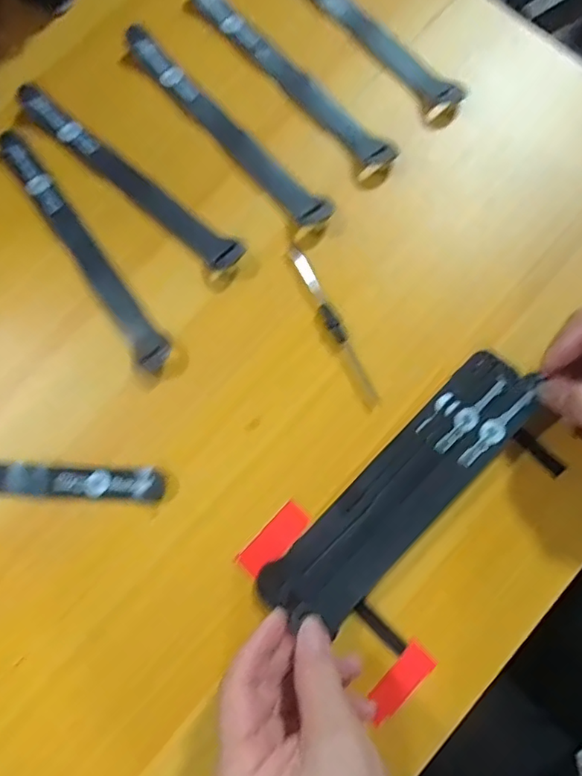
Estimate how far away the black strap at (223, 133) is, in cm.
36.1
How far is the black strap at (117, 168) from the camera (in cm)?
35.7
